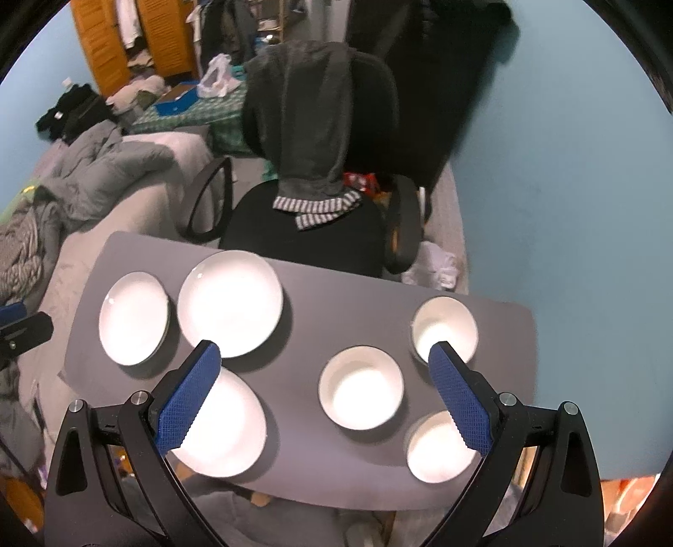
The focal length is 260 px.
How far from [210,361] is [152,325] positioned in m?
0.36

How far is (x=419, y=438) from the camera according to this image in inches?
11.88

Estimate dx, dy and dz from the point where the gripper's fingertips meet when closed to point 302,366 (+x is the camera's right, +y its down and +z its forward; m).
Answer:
(-0.037, 0.096, 0.227)

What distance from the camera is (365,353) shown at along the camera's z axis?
0.33 meters

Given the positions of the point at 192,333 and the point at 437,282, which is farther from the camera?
the point at 437,282

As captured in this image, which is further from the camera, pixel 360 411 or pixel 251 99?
pixel 251 99

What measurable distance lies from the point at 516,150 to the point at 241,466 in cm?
84.8

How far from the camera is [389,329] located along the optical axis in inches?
15.10

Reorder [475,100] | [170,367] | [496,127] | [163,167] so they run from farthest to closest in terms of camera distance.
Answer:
[163,167] → [475,100] → [496,127] → [170,367]

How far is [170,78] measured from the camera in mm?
1433

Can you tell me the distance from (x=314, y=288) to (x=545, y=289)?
17.73 inches

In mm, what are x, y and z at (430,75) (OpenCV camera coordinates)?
(338, -650, 616)

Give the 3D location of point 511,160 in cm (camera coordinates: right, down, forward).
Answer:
(47.7, -29.4, 49.8)

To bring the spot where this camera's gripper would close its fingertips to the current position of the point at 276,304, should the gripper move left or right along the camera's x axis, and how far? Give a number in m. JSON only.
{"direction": "left", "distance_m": 0.074}

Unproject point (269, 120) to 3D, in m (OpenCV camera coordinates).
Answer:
(-0.156, -0.415, 0.602)

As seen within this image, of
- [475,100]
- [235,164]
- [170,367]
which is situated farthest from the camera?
[235,164]

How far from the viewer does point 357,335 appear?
378 millimetres

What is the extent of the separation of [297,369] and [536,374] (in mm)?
445

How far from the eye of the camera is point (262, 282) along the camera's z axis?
0.39 m

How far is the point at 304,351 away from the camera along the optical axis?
36.6 centimetres

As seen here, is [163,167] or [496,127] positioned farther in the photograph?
[163,167]

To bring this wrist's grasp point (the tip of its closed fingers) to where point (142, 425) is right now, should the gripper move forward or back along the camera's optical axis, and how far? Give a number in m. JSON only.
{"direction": "back", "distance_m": 0.077}

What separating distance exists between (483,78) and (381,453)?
105.2 cm

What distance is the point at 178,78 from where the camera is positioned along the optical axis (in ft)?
4.73

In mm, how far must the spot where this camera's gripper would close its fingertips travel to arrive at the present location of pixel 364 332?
262

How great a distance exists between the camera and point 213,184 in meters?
1.16

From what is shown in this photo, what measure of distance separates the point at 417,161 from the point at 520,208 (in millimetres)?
611
